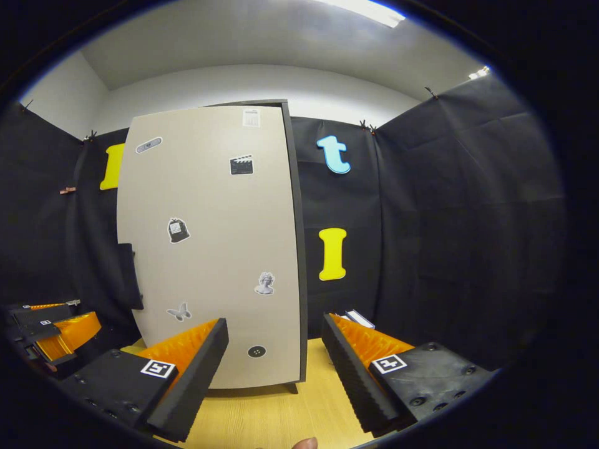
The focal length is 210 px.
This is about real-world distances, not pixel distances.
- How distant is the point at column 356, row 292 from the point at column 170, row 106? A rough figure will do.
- It comes to 1759 mm.
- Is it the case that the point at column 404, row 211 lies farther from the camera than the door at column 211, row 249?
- Yes
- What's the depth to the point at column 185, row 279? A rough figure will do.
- The point at column 185, row 279 sits about 329 mm away.
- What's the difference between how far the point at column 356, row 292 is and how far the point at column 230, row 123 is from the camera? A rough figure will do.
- About 700 mm.
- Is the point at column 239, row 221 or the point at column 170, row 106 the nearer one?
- That would be the point at column 239, row 221.
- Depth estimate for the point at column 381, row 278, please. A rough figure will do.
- 1097 mm.
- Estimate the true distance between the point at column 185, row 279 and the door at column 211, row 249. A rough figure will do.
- Roughly 89 mm.
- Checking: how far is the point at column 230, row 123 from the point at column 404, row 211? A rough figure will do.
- They're about 975 mm apart.
